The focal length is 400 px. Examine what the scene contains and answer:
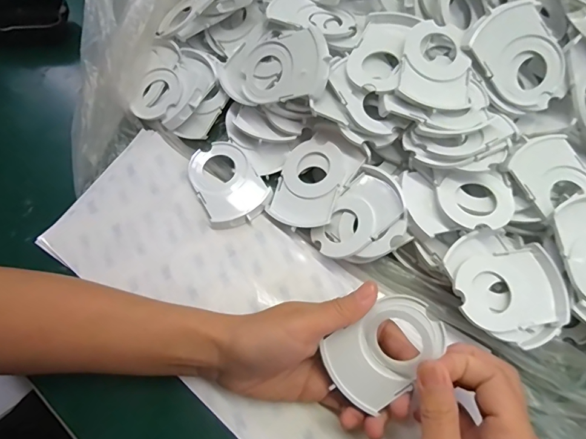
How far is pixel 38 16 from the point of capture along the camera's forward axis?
1.375 feet

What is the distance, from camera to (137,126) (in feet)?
1.210

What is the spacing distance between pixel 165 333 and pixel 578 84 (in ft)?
1.173

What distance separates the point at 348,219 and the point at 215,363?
5.95 inches

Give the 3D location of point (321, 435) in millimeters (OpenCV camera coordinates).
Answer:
(20, 152, 281)

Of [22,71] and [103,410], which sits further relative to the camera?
[22,71]

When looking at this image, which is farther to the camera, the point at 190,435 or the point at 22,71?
the point at 22,71

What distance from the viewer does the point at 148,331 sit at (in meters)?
0.263

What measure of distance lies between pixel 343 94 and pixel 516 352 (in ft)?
0.775

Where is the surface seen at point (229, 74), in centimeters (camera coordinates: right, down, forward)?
(-5.9, -13.4, 36.5)

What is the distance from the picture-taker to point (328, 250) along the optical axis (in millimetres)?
319

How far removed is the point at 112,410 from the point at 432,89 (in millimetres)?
339

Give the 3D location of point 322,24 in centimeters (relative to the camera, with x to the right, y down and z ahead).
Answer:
(2.5, -17.1, 34.9)

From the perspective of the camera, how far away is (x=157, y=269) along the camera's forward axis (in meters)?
0.327

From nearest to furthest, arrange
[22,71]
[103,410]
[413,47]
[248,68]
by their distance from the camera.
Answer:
[103,410], [413,47], [248,68], [22,71]

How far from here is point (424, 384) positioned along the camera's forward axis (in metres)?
0.232

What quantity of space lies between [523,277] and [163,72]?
353 mm

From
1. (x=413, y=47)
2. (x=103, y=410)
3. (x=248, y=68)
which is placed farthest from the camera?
(x=248, y=68)

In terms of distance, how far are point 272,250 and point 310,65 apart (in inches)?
6.06

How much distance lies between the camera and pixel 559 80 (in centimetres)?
31.5

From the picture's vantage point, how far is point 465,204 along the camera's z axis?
0.993 feet

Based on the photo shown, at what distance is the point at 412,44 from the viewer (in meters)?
0.314
